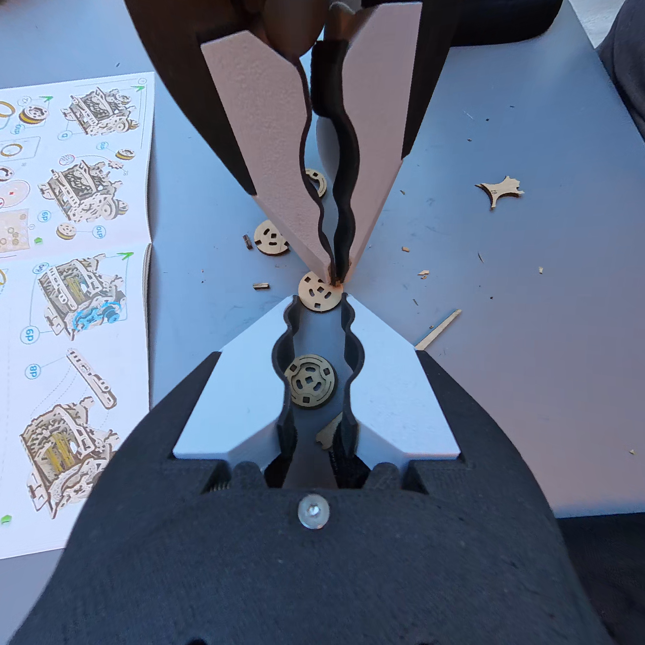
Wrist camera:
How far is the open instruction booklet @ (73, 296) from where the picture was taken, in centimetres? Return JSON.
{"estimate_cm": 15.2}
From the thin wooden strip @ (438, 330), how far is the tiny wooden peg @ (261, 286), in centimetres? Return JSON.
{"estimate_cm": 10.2}
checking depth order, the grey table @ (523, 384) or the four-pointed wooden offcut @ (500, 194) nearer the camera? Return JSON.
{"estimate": "grey table"}
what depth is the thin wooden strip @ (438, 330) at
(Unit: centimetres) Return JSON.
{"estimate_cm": 14.7}
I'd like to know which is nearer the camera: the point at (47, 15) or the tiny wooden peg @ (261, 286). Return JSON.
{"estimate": "tiny wooden peg @ (261, 286)"}
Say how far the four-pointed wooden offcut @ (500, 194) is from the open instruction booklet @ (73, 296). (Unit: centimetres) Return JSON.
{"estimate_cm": 26.2}
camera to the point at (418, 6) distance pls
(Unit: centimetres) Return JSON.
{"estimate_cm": 7.7}
